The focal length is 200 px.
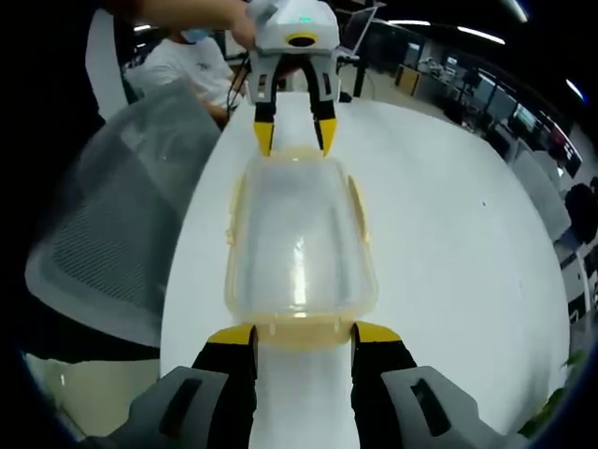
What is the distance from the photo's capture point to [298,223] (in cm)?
20.9

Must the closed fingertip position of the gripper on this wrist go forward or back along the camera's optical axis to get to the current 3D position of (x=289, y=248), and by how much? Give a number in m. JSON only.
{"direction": "forward", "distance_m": 0.064}

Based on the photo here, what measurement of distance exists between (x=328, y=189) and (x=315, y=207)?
1.39 inches

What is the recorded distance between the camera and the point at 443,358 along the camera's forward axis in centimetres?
15.4

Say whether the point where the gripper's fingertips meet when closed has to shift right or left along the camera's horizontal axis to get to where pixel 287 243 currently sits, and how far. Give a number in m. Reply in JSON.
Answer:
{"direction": "left", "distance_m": 0.025}

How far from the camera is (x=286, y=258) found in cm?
18.5

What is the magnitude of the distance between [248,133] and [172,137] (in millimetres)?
167

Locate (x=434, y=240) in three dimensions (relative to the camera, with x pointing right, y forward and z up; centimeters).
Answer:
(19.7, 24.7, -1.5)

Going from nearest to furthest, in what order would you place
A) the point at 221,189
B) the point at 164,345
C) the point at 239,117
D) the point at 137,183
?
the point at 164,345 < the point at 137,183 < the point at 221,189 < the point at 239,117

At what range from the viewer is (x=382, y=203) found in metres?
0.280

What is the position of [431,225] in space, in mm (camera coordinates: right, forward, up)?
(203, 262, 7)

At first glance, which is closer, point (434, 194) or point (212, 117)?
point (434, 194)

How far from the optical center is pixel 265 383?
14.8cm

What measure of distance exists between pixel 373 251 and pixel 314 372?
0.515 ft

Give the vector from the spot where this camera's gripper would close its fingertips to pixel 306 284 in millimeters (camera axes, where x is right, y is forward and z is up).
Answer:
(-7, 42, 8)

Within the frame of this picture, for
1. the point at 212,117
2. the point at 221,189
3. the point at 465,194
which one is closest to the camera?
the point at 221,189

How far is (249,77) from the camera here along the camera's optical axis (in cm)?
16.0

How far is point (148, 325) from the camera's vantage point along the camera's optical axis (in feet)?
0.504

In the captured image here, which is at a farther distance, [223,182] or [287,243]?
[223,182]

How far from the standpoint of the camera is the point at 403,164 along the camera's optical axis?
13.62 inches

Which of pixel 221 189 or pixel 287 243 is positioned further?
pixel 221 189

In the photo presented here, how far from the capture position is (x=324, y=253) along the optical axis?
7.45 inches

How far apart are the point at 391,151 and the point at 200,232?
1.294ft

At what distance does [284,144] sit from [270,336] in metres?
0.332

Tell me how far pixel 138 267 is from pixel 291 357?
0.205 m

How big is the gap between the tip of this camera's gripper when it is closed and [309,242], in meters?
0.081

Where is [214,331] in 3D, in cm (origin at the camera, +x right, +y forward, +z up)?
(-9.1, 17.3, -10.5)
